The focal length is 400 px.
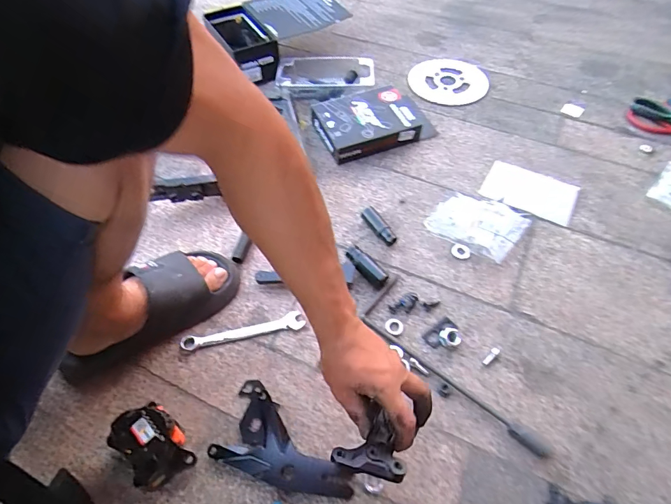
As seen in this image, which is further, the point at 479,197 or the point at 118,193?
the point at 479,197

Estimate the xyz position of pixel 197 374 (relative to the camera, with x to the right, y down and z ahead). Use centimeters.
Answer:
(-18.6, 16.6, 53.8)

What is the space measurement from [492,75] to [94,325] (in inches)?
36.42

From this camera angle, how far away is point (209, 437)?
0.497 m

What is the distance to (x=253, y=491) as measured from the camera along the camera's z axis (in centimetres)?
46.2

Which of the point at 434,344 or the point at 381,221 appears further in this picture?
the point at 381,221

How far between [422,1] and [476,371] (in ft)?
3.373

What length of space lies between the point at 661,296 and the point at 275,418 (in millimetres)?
587

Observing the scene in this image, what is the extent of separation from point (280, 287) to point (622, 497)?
0.494 meters

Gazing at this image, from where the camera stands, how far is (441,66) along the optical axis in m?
0.925

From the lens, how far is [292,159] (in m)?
0.309

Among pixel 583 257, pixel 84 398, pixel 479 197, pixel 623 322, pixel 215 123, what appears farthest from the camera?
pixel 479 197

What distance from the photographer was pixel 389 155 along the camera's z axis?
2.518 ft

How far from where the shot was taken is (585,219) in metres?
0.684

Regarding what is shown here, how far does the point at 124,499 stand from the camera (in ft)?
1.506

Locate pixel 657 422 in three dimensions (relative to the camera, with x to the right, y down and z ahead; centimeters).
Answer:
(40.5, 21.3, 50.1)

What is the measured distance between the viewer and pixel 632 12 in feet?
3.650

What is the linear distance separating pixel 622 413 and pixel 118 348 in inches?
26.39

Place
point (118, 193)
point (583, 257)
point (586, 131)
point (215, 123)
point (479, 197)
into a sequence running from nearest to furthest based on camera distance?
point (215, 123) → point (118, 193) → point (583, 257) → point (479, 197) → point (586, 131)

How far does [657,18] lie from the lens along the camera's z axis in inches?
42.98

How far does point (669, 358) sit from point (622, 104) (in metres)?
0.562

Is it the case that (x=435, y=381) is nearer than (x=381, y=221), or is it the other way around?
(x=435, y=381)

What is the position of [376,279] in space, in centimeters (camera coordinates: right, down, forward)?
(6.2, 4.1, 60.5)
